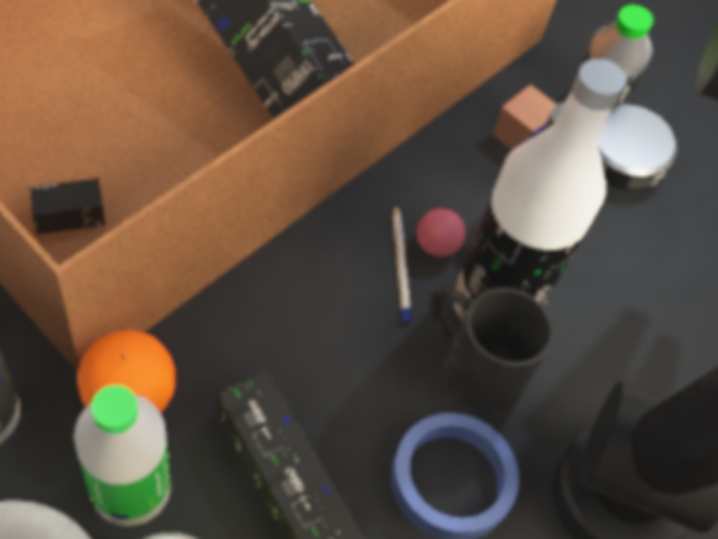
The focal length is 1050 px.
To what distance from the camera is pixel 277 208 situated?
924 mm

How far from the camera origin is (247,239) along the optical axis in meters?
0.920

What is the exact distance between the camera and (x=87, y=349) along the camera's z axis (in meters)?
0.836

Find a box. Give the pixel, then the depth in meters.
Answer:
[260, 11], 0.955 meters

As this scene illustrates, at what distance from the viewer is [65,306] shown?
2.496ft

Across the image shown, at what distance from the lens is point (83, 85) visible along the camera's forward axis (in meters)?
1.021

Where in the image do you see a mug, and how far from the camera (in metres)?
(502,334), 0.911 metres

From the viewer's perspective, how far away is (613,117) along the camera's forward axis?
1.034 meters

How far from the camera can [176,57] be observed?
1053mm

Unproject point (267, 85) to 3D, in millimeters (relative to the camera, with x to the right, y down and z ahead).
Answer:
(-86, -172, 972)

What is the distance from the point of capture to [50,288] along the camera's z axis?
0.762 metres
